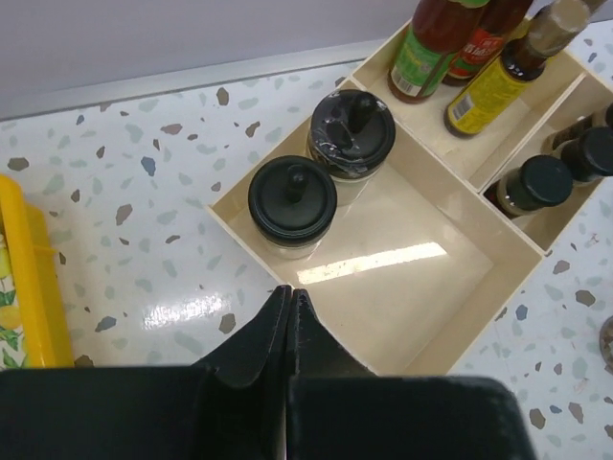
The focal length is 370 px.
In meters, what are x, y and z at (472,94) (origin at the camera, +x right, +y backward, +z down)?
(0.146, -0.337, -0.126)

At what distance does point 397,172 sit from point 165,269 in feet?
0.810

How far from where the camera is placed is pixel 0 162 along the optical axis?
357 millimetres

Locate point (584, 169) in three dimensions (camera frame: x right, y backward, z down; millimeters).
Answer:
(214, -290, -50)

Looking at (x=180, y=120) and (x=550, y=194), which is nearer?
(x=550, y=194)

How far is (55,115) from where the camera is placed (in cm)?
37.1

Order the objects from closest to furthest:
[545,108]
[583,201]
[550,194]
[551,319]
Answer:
1. [550,194]
2. [583,201]
3. [545,108]
4. [551,319]

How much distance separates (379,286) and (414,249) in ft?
0.165

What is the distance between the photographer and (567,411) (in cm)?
35.6

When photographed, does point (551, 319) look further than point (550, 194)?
Yes

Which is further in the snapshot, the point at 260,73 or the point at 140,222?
the point at 260,73

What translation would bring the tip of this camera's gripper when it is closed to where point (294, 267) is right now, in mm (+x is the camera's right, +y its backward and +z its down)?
(-9, -208, 9)

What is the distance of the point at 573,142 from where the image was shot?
0.298 meters

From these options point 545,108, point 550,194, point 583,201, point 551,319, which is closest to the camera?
point 550,194

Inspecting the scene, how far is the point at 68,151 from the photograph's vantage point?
14.33 inches

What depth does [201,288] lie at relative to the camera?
350 millimetres

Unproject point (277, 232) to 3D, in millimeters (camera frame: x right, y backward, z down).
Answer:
(-24, -252, 0)

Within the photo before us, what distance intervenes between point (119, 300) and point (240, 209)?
0.459ft

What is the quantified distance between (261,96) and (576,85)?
0.300 meters

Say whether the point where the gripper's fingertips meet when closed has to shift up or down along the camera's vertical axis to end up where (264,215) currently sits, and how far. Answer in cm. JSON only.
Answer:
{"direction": "up", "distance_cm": 3.6}

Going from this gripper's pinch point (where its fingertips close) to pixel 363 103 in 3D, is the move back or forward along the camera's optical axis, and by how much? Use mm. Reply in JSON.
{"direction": "forward", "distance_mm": 80}

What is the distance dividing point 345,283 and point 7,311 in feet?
0.943

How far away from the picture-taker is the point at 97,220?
13.94 inches

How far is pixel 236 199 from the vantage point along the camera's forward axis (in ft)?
1.068

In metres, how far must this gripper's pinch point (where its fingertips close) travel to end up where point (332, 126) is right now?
0.154

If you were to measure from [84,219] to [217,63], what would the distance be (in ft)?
0.709

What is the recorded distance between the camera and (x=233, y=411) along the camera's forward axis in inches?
1.79
